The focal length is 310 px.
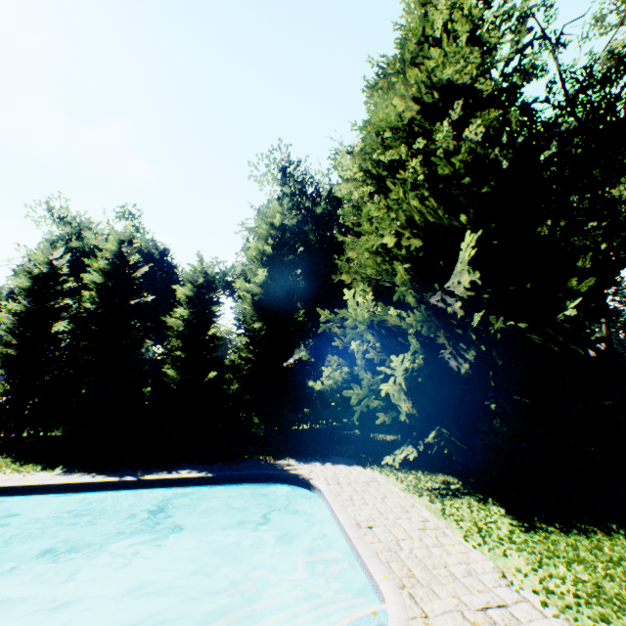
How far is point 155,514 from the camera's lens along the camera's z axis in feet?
38.6

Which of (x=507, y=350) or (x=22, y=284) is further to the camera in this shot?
(x=22, y=284)

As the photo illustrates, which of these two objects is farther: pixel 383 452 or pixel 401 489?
pixel 383 452

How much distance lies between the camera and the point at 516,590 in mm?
5703

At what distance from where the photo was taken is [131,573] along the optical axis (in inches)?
388

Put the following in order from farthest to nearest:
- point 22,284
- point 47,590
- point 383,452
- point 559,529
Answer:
point 22,284
point 383,452
point 47,590
point 559,529

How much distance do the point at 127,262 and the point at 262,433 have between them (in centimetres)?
1454

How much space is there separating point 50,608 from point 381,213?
56.8 ft

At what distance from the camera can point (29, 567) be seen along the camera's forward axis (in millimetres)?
10492

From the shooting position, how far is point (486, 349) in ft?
34.2

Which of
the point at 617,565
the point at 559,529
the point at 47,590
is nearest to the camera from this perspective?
the point at 617,565

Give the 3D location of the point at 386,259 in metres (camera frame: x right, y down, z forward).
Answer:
(3.61, -2.61, 15.30)

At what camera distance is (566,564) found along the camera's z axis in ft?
21.2

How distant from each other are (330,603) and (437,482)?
20.0 ft

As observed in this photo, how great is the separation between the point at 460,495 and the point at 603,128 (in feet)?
51.4

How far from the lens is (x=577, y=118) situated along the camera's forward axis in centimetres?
1183

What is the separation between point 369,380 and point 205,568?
328 inches

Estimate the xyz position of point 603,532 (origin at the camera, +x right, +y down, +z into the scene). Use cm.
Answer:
(733, 555, 791)

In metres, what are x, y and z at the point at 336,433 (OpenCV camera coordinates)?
(1.63, 8.23, 21.31)

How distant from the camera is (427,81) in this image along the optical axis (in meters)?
13.4

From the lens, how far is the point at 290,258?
79.2 ft

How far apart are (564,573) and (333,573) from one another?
5.94 metres

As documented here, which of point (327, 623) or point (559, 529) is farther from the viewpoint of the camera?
point (559, 529)
